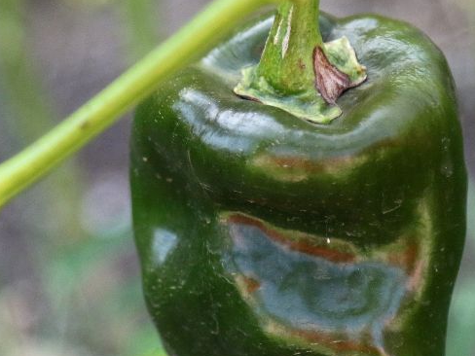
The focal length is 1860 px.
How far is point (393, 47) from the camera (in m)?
0.330
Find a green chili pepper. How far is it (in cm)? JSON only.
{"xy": [299, 320], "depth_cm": 32.9}
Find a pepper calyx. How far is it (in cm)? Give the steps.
Pixel: (316, 95)
Edges: (238, 95), (366, 69)
Apparent size = √((366 − 238)² + (95 − 69)²) = 131 px
Real size ≈ 2.3 cm
Depth = focal length × real size ÷ apparent size = 1860 × 2.3 ÷ 131 = 32.7 cm
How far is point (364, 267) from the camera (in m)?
0.328
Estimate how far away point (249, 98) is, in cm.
32.7
